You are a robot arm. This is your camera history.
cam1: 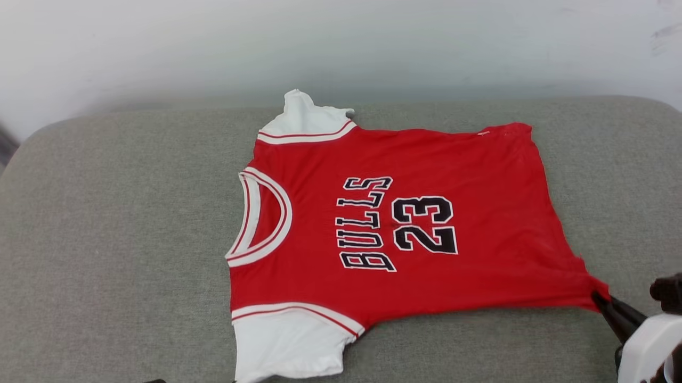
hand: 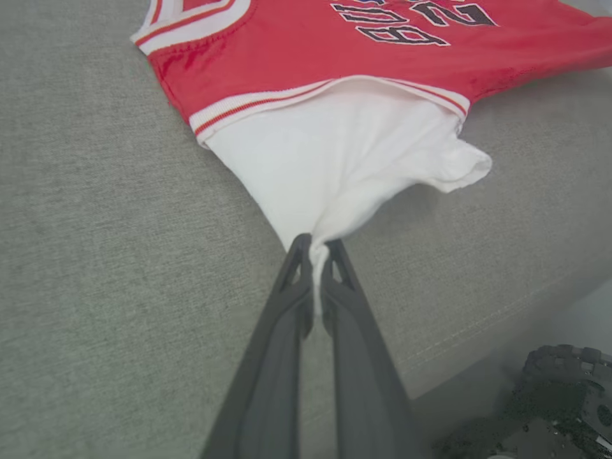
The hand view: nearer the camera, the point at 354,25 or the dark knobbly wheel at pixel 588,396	point at 354,25
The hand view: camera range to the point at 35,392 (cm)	13.8
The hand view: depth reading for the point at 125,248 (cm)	15.8
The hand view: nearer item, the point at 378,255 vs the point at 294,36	point at 378,255
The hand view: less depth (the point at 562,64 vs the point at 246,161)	point at 246,161
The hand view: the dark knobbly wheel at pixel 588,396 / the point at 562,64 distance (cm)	41.1
